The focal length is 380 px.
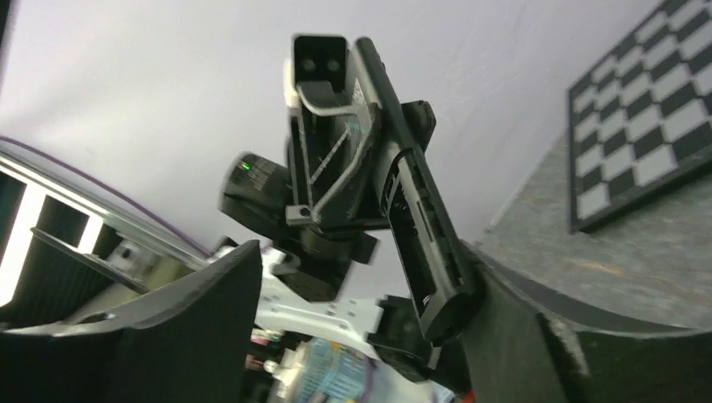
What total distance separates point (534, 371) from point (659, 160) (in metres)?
0.396

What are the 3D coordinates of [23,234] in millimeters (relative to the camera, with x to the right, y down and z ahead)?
(-2415, 242, 2740)

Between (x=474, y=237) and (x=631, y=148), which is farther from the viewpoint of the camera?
(x=474, y=237)

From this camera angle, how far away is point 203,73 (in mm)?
685

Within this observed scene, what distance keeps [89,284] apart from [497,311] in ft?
16.918

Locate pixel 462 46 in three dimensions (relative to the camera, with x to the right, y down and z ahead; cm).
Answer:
(18.3, -26.6, 64.6)

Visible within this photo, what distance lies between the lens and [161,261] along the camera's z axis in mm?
784

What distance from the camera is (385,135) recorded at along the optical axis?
0.508 feet

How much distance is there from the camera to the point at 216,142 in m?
0.724

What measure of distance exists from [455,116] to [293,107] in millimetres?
485

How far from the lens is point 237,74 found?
2.236 feet

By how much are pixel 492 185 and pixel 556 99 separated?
0.186 metres

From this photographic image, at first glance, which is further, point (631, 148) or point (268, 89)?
point (268, 89)

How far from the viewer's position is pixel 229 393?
0.110 meters

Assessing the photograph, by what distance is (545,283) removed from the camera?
0.459 m

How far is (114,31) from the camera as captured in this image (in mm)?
668

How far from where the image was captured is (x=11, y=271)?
2.892 metres

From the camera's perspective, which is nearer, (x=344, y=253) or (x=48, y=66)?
(x=344, y=253)

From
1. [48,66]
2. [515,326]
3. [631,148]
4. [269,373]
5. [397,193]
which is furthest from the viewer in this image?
[269,373]

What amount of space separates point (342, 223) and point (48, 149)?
0.819m

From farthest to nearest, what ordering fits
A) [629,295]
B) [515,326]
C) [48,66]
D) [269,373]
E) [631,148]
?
[269,373] → [48,66] → [631,148] → [629,295] → [515,326]

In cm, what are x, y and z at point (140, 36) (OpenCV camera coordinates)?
(-38.2, -29.3, 67.0)

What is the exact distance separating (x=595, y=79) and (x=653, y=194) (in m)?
0.270
